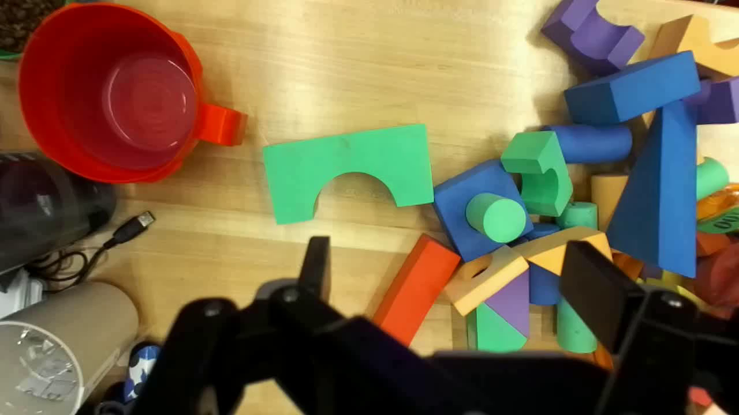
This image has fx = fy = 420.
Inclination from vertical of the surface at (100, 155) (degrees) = 28 degrees
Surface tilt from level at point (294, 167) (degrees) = 1 degree
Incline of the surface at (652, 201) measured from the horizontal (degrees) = 88 degrees
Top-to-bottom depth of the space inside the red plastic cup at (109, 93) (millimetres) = 75 mm
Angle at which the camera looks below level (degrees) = 80 degrees
